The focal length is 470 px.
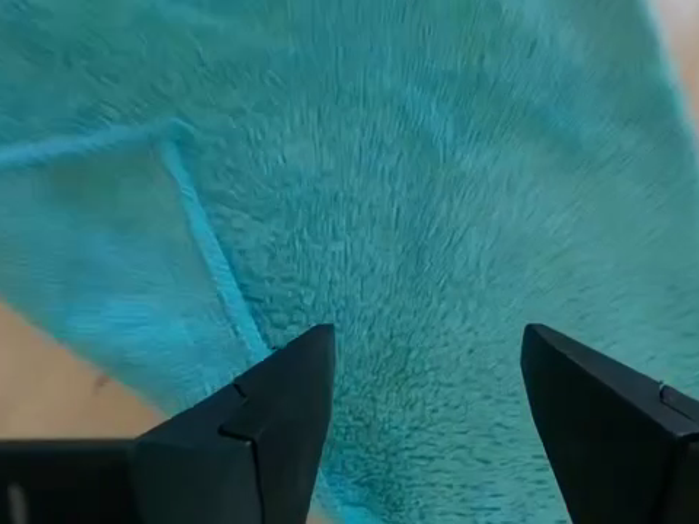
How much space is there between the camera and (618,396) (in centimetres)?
6.6

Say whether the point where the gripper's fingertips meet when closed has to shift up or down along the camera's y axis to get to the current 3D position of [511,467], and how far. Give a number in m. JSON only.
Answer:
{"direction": "down", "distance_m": 0.049}

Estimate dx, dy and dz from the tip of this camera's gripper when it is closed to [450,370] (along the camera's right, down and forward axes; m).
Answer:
(0.015, 0.015, 0.044)

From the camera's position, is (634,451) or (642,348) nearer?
(634,451)

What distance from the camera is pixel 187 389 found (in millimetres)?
134

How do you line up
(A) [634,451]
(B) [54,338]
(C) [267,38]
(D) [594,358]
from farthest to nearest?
(C) [267,38]
(B) [54,338]
(D) [594,358]
(A) [634,451]

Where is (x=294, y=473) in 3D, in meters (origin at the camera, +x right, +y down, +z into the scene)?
(-0.009, 0.034, 0.077)

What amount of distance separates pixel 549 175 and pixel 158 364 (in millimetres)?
145

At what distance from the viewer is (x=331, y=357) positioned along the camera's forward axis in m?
0.101

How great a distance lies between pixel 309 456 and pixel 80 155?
0.105m

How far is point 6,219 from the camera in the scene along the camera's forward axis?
0.129 metres

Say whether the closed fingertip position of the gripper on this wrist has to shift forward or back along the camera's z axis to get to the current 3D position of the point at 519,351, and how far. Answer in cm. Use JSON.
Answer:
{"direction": "forward", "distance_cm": 5.0}

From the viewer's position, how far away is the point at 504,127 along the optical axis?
0.552ft

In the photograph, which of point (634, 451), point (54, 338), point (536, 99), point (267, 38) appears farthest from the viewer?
point (536, 99)

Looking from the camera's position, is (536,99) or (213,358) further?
(536,99)

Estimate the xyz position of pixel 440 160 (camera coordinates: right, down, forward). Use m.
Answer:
(0.032, -0.035, 0.160)

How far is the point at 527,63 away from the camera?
174 mm

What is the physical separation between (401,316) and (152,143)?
0.296 ft

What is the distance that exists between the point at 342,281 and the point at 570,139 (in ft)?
0.344

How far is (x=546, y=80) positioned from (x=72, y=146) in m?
0.161

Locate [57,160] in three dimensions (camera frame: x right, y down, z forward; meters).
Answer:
(-0.079, -0.028, 0.134)

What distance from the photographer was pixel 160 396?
13.2 cm

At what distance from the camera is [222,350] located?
0.137 meters

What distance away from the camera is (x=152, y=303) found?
0.135 metres

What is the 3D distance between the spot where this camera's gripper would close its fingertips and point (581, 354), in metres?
0.035

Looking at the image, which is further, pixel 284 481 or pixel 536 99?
pixel 536 99

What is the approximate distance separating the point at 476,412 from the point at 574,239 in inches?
2.90
